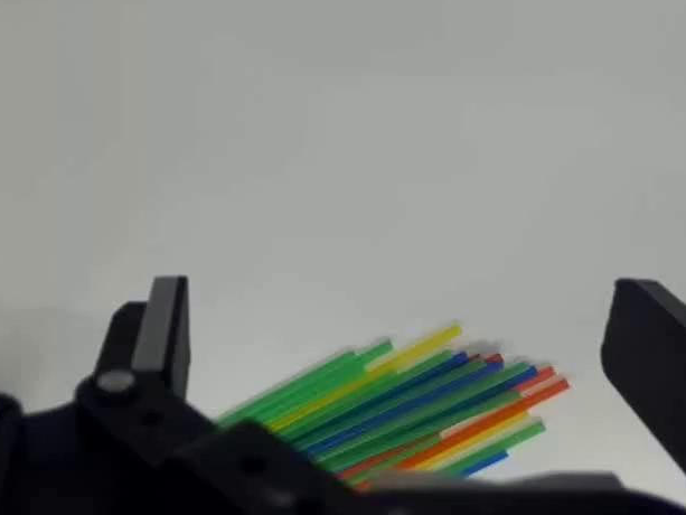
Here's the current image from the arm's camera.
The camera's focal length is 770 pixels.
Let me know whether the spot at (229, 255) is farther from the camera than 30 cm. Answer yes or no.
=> yes
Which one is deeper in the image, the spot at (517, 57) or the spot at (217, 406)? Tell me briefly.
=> The spot at (217, 406) is the farther one.
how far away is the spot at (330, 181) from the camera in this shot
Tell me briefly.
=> About 55.2 cm from the camera.
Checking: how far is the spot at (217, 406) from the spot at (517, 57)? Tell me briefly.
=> Around 35.2 cm, point to point.
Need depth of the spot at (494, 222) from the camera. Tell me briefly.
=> 57.7 cm, roughly.
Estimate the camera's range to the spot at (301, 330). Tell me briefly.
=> Its depth is about 60.3 cm.
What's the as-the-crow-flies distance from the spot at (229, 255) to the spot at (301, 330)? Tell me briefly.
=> Roughly 8.5 cm.
